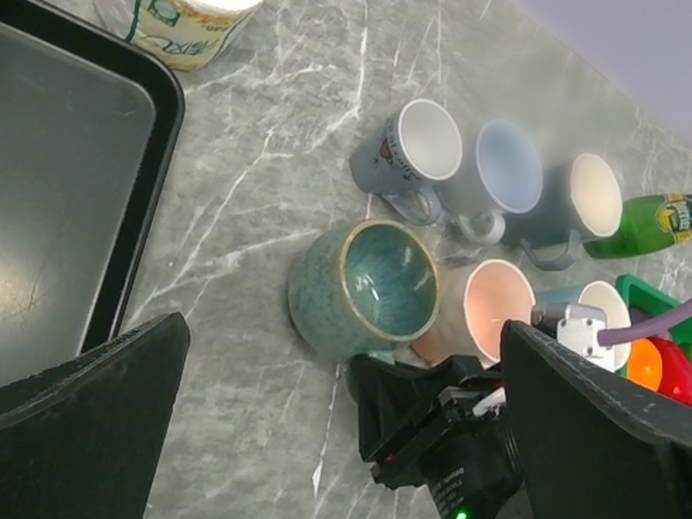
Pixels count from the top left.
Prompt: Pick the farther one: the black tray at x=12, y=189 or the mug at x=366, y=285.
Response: The farther one is the mug.

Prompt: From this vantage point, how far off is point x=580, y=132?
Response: Depth: 28.6 inches.

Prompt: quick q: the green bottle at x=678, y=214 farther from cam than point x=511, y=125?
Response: yes

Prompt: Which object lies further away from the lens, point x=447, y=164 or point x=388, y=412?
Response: That would be point x=447, y=164.

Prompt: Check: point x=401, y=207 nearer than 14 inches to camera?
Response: no

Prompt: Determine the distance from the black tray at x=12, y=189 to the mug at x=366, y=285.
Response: Just about 10.4 inches.

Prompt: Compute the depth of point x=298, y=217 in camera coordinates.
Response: It's roughly 18.6 inches from the lens.

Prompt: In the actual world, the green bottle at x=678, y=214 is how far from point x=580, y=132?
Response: About 7.5 inches apart.

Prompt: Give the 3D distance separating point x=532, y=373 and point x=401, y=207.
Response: I get 15.1 inches.

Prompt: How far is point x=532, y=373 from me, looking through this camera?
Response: Depth: 4.7 inches.

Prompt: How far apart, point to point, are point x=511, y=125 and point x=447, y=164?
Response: They're about 3.3 inches apart.

